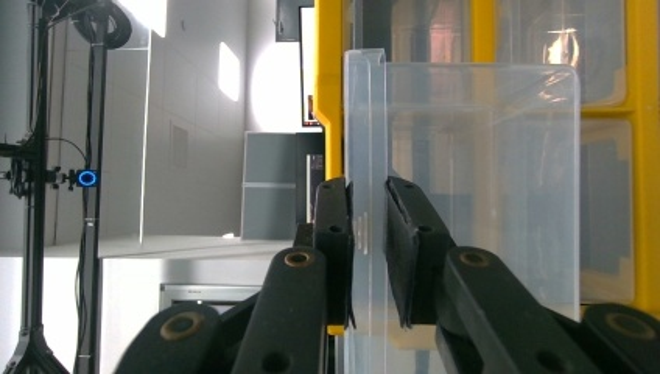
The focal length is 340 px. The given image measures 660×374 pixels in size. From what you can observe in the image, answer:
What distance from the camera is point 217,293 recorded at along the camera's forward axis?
1419 mm

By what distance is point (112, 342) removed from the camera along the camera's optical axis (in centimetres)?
142.3

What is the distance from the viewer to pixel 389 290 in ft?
0.291

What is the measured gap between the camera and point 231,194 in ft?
12.218

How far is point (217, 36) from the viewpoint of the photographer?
3666 millimetres

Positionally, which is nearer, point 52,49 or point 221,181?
point 52,49

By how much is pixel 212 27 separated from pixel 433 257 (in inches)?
162.29

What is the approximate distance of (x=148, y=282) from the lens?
1430mm

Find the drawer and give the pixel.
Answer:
(467, 203)

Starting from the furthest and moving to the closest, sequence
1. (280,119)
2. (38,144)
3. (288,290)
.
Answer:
(280,119) → (38,144) → (288,290)

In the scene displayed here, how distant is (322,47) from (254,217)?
6.227 feet

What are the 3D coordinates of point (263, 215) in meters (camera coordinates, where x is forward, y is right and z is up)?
(2.032, -0.403, -0.172)

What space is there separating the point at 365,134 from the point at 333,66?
138mm

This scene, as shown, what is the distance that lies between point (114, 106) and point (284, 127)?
6.713ft

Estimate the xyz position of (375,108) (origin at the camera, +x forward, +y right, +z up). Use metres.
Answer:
(0.089, 0.012, 0.021)

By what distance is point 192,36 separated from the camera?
3248 mm

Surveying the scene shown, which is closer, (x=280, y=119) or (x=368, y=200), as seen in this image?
(x=368, y=200)

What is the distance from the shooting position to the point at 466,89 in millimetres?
102
